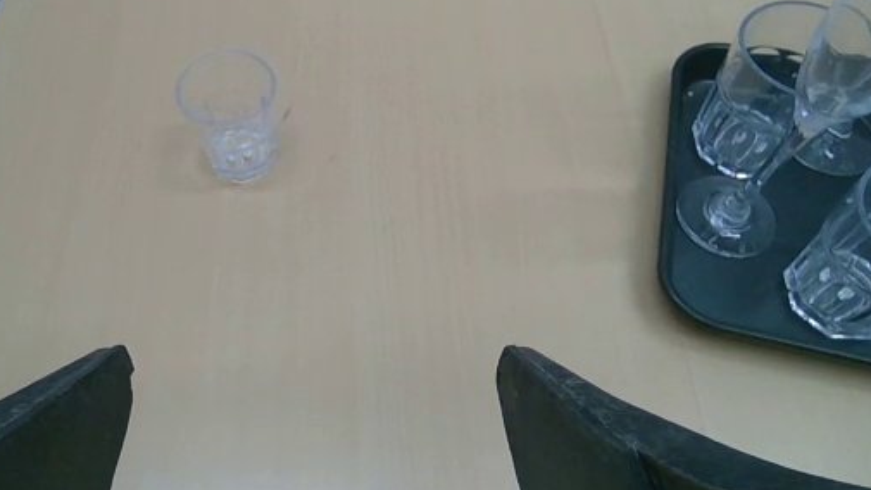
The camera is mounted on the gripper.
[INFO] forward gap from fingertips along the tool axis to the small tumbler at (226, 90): 13 inches.
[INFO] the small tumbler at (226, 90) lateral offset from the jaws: Left by 3 inches.
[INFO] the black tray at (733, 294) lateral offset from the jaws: Right by 10 inches.
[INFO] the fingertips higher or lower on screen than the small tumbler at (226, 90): Lower.
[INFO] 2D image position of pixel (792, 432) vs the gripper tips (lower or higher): Lower.
